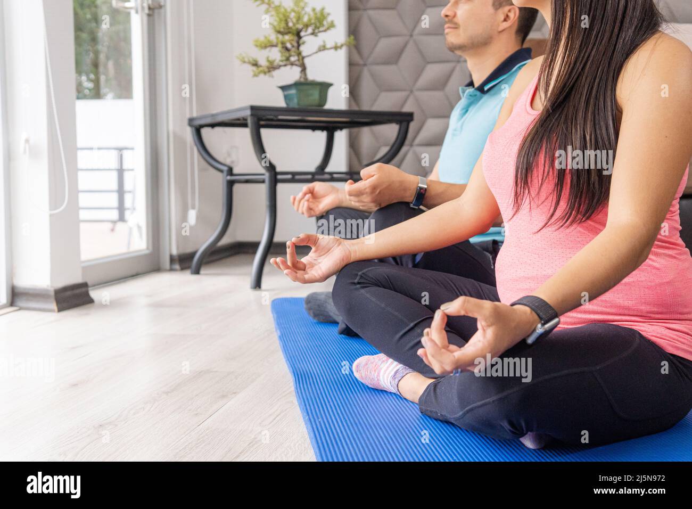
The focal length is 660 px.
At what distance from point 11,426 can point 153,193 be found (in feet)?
7.02

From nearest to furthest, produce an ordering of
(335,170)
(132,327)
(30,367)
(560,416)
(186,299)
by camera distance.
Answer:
(560,416) → (30,367) → (132,327) → (186,299) → (335,170)

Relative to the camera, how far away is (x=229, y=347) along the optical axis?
1837mm

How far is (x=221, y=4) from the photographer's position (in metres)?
3.67

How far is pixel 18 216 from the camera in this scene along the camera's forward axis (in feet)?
7.47

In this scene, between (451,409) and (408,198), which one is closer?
(451,409)

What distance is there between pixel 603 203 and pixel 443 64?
2927 millimetres

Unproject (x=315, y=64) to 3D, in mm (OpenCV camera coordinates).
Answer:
(-172, -1086, 3770)

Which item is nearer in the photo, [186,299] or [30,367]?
[30,367]

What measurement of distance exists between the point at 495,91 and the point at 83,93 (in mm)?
1708

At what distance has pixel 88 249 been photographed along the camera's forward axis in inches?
108

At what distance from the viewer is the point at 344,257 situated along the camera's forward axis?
135 cm

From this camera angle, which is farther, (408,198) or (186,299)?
(186,299)

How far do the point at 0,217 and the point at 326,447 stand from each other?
1.71 meters

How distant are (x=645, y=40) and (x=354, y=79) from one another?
9.71 ft

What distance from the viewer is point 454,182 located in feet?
5.85

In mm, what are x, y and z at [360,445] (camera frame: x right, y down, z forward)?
(24, 309, 1067)

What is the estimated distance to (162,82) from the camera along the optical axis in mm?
3213

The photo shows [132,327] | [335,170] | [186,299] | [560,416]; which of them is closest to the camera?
[560,416]

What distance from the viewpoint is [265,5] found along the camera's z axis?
379 centimetres

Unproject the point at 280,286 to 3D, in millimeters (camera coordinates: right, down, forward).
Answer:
(-278, 137, 2818)

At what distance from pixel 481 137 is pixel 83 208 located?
170 centimetres

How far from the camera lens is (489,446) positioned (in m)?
1.07
